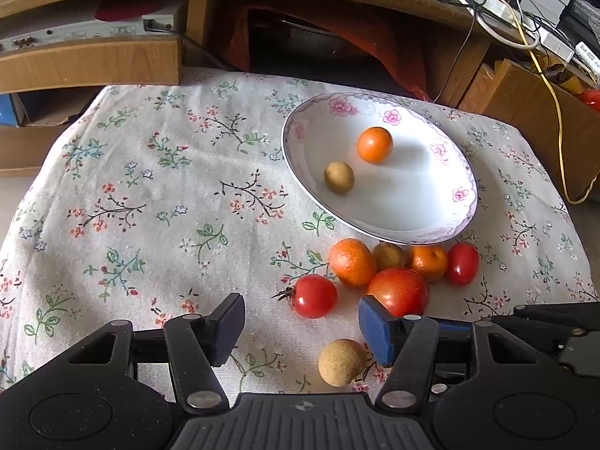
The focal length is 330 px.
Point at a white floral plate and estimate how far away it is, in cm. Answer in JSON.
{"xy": [451, 219], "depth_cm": 26.3}
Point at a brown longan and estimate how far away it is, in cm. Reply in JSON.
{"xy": [339, 177], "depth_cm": 26.3}
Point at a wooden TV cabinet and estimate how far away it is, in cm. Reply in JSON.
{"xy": [84, 60], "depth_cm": 27.8}
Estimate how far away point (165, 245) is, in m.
0.216
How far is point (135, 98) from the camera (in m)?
0.303
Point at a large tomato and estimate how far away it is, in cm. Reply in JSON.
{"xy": [399, 291], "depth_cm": 19.8}
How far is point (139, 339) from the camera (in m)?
0.086
